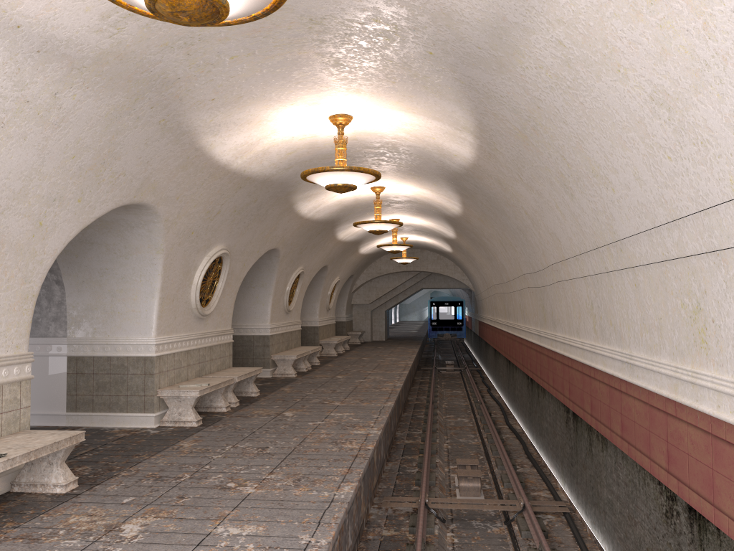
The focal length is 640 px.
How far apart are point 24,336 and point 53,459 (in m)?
1.19

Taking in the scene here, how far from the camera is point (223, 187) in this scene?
887 cm

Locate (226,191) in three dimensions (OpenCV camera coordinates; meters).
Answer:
(-2.01, -1.19, 9.06)

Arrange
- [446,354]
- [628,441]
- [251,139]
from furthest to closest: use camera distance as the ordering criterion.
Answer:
1. [446,354]
2. [251,139]
3. [628,441]

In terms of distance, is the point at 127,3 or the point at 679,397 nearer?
the point at 127,3

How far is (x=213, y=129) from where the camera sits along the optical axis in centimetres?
717

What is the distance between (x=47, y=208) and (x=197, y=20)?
3.50m

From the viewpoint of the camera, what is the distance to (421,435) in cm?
1263

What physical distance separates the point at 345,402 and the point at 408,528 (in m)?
3.48

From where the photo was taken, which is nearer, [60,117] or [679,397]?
[679,397]

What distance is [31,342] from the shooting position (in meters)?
8.97

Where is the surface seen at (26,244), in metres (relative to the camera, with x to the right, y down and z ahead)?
(-3.09, -0.28, 5.78)

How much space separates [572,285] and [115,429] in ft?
20.5

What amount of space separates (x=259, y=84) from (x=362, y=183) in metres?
1.90

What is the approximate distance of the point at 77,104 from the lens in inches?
206

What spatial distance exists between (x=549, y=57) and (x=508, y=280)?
32.2 feet

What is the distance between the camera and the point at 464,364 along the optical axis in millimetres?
27048

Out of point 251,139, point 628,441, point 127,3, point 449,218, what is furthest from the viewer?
point 449,218

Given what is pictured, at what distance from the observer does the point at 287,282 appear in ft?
51.6

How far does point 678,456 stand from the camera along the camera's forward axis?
177 inches

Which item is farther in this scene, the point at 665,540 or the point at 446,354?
the point at 446,354

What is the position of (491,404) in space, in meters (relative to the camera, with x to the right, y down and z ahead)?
(3.31, 3.44, 16.92)

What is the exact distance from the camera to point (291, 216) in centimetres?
1247
